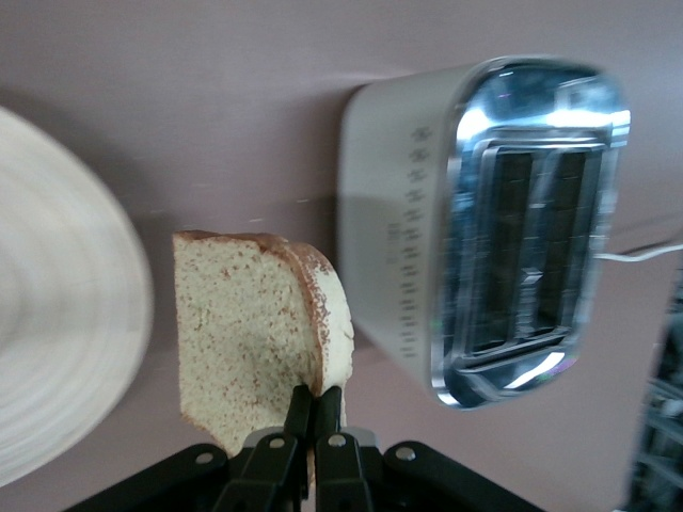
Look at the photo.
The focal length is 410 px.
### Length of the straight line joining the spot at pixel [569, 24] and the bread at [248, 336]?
approximately 51.5 cm

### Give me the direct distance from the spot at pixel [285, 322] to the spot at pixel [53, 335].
approximately 25.7 cm

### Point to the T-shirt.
no T-shirt in this image

